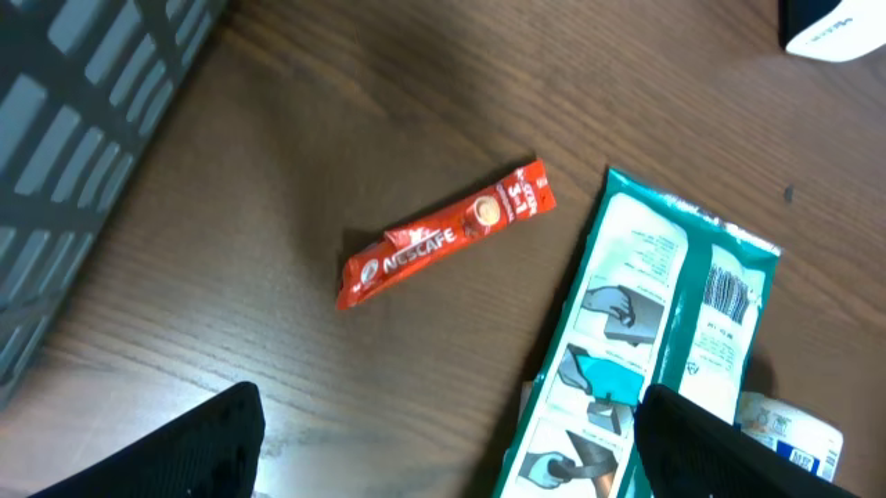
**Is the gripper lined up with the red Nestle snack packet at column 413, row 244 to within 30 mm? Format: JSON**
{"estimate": false}

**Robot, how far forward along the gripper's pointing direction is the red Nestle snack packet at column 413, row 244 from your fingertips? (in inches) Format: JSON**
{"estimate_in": 6.6}

